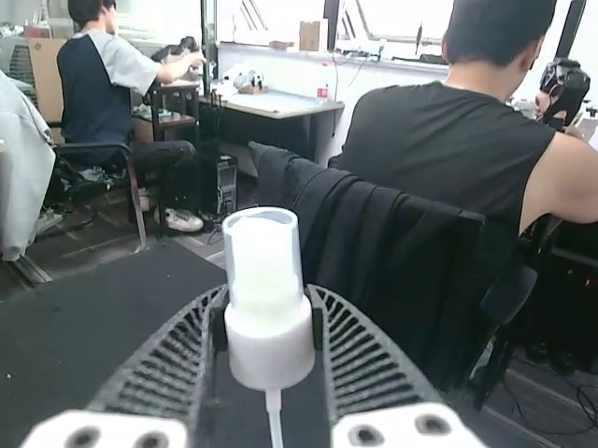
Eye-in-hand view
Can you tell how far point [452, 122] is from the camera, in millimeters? 695 mm
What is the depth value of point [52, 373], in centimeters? 47.5 cm
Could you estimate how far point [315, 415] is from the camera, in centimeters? 44.7 cm
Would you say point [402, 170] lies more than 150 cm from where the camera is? no
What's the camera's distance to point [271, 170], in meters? 0.805 m
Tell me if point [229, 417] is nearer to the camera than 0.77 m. yes
